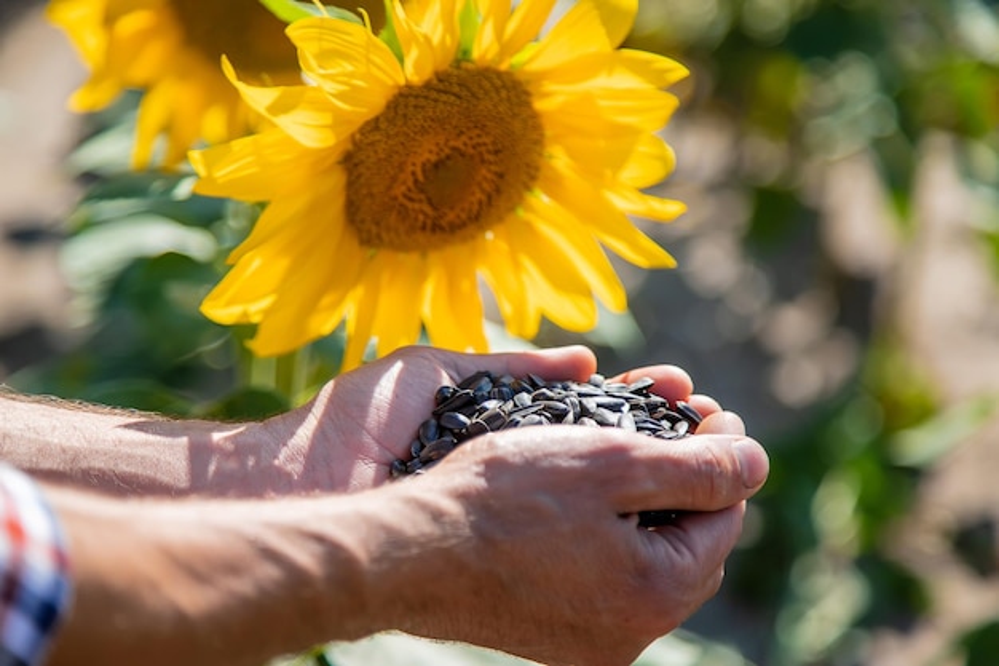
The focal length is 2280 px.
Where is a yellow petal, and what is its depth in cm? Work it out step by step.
Pixel: (310, 283)
Opposite edges: (280, 353), (326, 202)
Span in the image = sqrt((326 - 280)^2 + (353 - 202)^2) = 158 px
Actual span: about 7.3 cm
Distance from the camera = focal length * actual span / span in the image = 2280 * 7.3 / 158 = 105.3 cm
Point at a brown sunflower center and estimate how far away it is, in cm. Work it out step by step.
Pixel: (442, 160)
Opposite edges: (351, 225), (530, 98)
Span in the image = sqrt((530 - 351)^2 + (225 - 98)^2) = 219 px
Actual span: about 10.2 cm
Distance from the camera = focal length * actual span / span in the image = 2280 * 10.2 / 219 = 106.2 cm
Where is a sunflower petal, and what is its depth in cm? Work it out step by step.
Pixel: (257, 166)
Opposite edges: (195, 171), (337, 157)
Span in the image = sqrt((337 - 195)^2 + (171 - 157)^2) = 143 px
Actual span: about 6.3 cm
Distance from the camera = focal length * actual span / span in the image = 2280 * 6.3 / 143 = 100.4 cm
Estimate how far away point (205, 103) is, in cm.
117.6
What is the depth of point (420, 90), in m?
1.022
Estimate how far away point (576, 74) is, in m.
1.031
